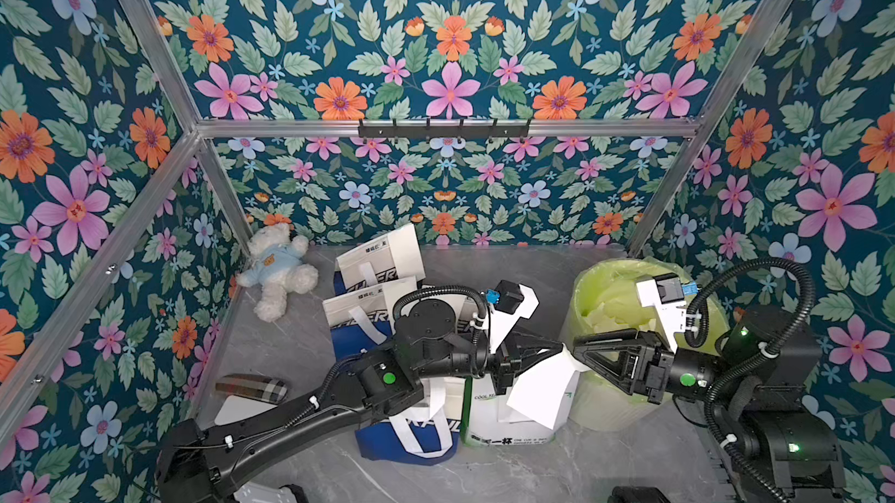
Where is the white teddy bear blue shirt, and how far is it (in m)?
(279, 269), 1.071 m
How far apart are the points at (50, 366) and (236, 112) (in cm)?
64.5
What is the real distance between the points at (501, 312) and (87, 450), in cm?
73.7
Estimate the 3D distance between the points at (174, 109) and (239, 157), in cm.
17.1
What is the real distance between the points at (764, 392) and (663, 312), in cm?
11.9
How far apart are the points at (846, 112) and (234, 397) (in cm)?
123.8
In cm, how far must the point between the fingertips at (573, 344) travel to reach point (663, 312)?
11.0
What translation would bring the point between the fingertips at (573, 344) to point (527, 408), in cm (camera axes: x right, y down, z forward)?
-5.1, 9.4, 3.6
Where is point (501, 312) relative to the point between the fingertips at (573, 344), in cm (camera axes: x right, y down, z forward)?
-10.1, -4.4, -3.1
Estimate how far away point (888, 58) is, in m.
0.590
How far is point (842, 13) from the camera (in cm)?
65.5
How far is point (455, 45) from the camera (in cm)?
82.1
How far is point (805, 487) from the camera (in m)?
0.377
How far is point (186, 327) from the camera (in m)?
0.960
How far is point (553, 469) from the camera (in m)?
0.832
